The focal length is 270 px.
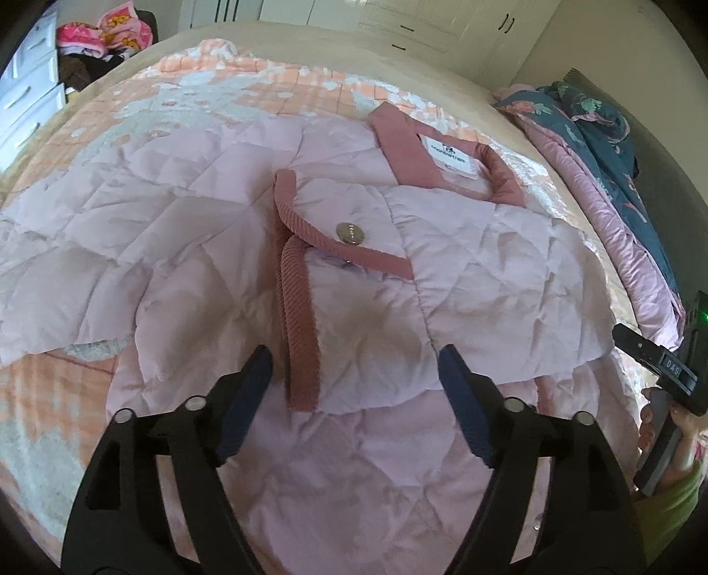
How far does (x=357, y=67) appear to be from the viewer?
0.55m

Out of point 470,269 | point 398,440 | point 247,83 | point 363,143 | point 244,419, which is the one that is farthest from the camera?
point 247,83

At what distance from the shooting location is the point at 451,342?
0.451ft

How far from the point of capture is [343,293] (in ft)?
0.43

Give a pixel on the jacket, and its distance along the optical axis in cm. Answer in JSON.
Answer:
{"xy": [363, 283], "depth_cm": 13.8}

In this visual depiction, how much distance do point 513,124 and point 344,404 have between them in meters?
1.26

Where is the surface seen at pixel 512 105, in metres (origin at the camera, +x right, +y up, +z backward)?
(0.692, 0.775, -0.858)

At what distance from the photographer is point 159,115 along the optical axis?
0.23 meters

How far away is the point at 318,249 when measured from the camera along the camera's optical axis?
0.13 metres

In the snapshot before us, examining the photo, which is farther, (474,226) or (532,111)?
(532,111)

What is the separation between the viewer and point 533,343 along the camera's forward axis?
15.9 cm

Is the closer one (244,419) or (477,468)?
(244,419)

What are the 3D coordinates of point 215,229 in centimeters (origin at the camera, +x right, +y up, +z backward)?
(-8.4, 3.1, -14.7)

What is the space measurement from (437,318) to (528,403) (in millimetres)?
123

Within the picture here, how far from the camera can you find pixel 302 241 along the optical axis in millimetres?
134

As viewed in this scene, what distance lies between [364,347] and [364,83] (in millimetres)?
488

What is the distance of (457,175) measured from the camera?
310mm

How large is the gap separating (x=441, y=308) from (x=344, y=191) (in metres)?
0.10
